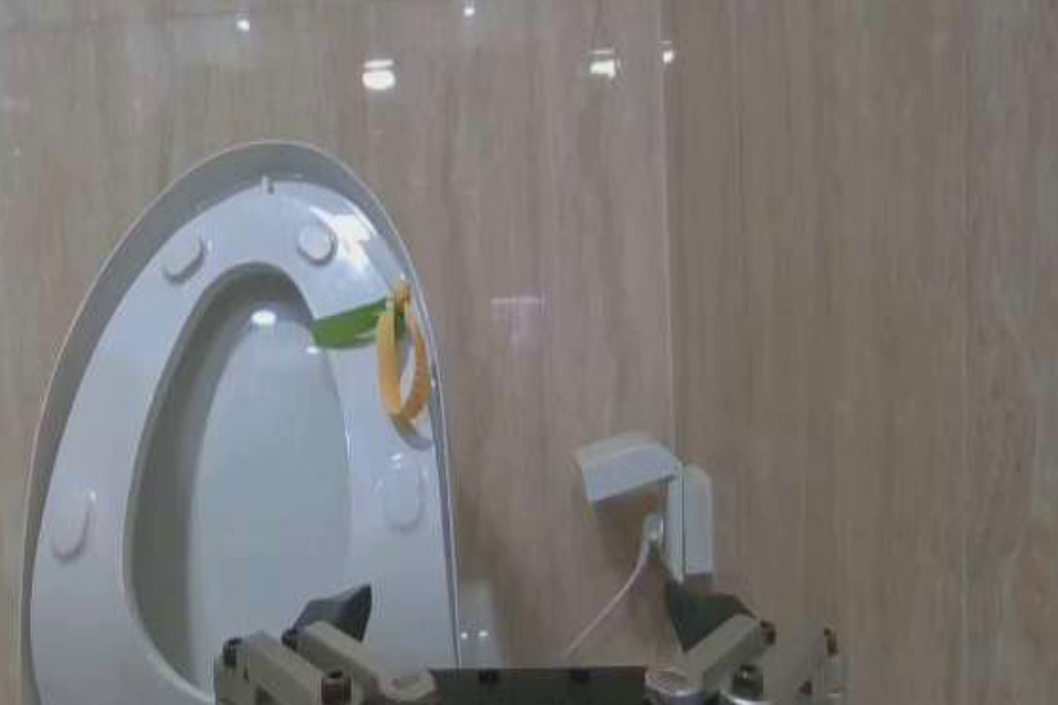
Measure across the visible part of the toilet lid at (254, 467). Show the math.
Real span ≈ 36.4 cm
Edges: (31, 482), (444, 456)
Span in pixels = √((444 - 31)² + (482 - 456)²) = 414 px
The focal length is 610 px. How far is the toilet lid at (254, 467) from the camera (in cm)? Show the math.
Depth = focal length · real span / span in pixels = 610 · 36.4 / 414 = 53.6 cm
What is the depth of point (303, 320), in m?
0.59
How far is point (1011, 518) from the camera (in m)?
0.30
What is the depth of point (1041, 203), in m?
0.28
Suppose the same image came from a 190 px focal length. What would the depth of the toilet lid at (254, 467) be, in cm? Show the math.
Depth = focal length · real span / span in pixels = 190 · 36.4 / 414 = 16.7 cm
